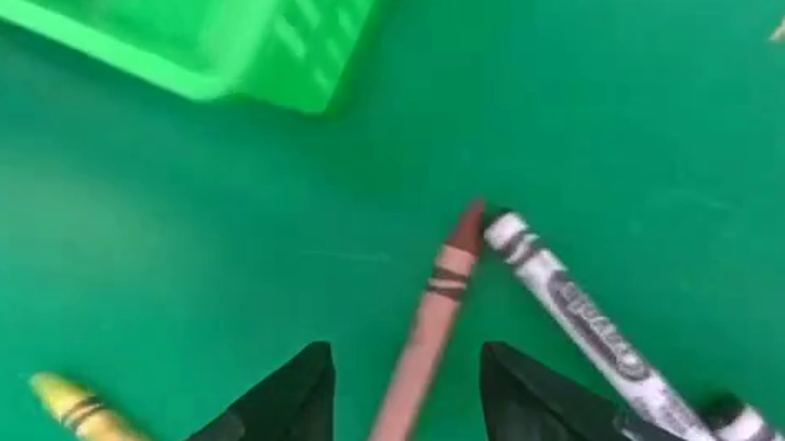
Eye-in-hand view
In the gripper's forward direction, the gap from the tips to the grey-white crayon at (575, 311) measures 0.5 inches.
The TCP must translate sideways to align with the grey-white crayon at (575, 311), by 1.5 inches to the right.
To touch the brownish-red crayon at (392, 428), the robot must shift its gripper 0.1 inches to the left, 0.9 inches down and 0.5 inches forward.
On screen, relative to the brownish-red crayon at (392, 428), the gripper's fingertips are higher.
